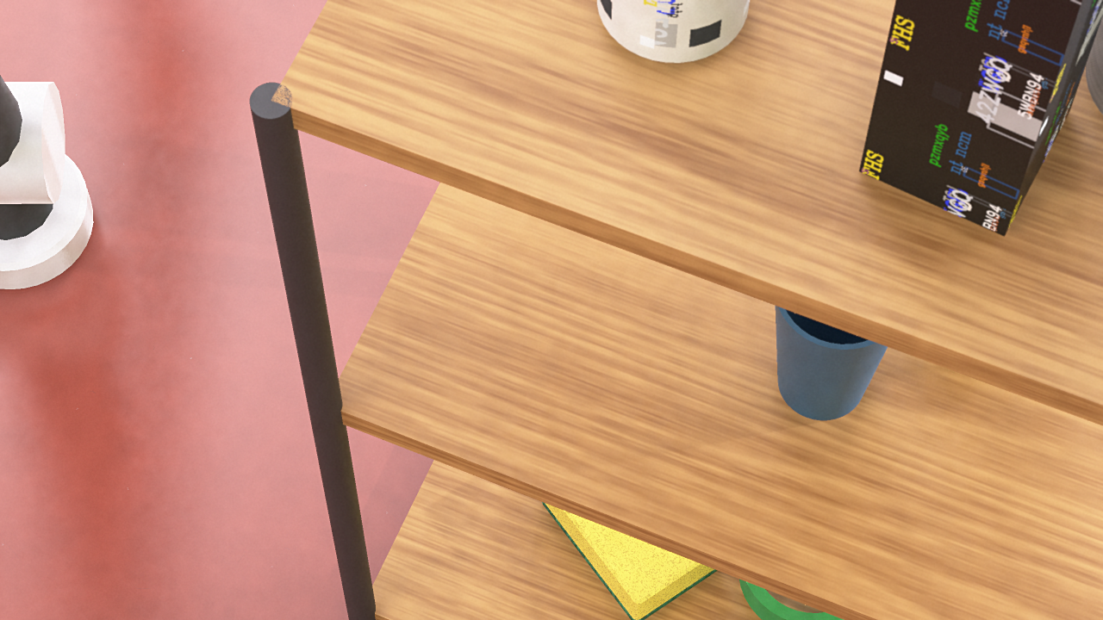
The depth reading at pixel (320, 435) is 1.39 m.
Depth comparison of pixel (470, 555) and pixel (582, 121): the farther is pixel (470, 555).
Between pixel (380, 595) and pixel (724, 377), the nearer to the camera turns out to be pixel (724, 377).
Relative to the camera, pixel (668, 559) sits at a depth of 1.62 m.
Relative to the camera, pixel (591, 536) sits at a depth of 1.63 m.
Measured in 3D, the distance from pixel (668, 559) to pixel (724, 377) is 0.27 m.
